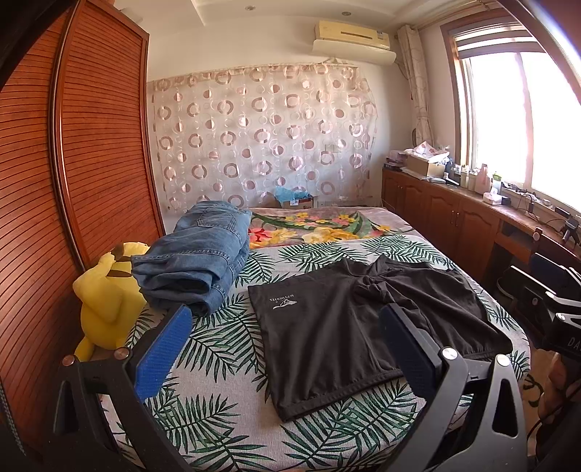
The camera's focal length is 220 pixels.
Does the camera see the yellow plush toy @ column 105, row 301 at a greater distance than the small white logo @ column 289, row 302?
=> yep
How far does the camera sit from the palm-leaf print cover @ column 218, row 349, in centimeters?
=> about 28.4 cm
The point at column 231, row 391 to the small white logo @ column 289, row 302, how far, in centimeters?
=> about 18.0 cm
Guess how far the open cardboard box @ column 296, row 202 is from the lens. Give it in centimeters.
=> about 203.2 cm
which one is more distant the point at column 258, row 190 or the point at column 231, row 391
=> the point at column 258, row 190
Camera distance of the point at column 262, row 422, in centimeters?
=> about 18.5 cm
From the camera, how far is the point at column 271, row 57, in centimeters?
=> about 160.0 cm
Tell me if the point at column 352, row 165 is nearer to the camera than 300 cm.
=> yep
